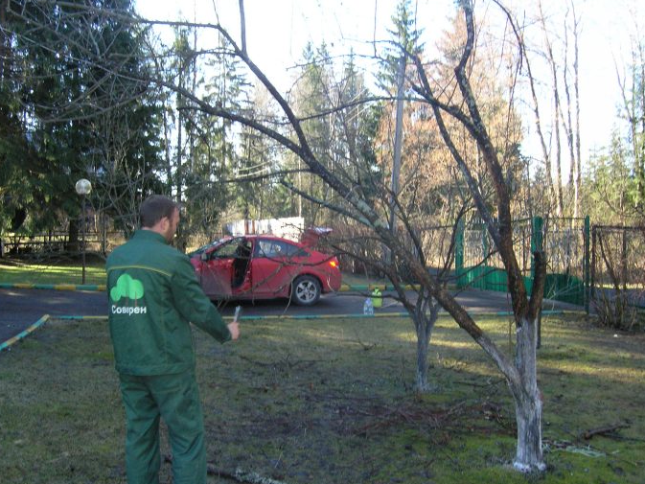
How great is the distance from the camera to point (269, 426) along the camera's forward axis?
4.71m

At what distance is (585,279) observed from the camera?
35.9 feet

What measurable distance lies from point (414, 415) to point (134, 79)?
3.23 m

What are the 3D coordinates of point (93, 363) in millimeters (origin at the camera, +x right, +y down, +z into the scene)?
(-2657, 1412, 6755)

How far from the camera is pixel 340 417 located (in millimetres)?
4937

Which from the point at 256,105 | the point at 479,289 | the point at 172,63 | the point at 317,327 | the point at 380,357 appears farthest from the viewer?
the point at 479,289

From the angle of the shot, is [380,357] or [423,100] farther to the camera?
[380,357]

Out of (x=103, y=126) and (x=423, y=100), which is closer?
(x=423, y=100)

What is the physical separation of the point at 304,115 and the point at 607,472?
343cm

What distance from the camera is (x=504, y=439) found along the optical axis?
14.4 feet

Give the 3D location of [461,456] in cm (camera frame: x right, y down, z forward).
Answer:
(94, 146, 406)

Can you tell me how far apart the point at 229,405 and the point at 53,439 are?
4.97ft

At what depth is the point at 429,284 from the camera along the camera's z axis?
3.51m

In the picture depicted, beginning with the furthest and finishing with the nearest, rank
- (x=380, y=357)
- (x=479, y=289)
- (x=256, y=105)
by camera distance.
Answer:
(x=479, y=289), (x=380, y=357), (x=256, y=105)

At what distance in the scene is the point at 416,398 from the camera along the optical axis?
5.46 meters

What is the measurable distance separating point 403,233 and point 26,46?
13.9ft

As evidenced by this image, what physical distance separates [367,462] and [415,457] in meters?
0.35

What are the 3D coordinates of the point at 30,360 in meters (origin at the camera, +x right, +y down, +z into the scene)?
(-3.43, 1.40, 6.81)

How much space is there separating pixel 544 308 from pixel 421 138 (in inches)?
299

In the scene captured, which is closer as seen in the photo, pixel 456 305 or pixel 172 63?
pixel 456 305

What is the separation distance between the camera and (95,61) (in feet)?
13.3

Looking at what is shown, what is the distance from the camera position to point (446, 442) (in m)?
4.32

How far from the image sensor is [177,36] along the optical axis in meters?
4.61
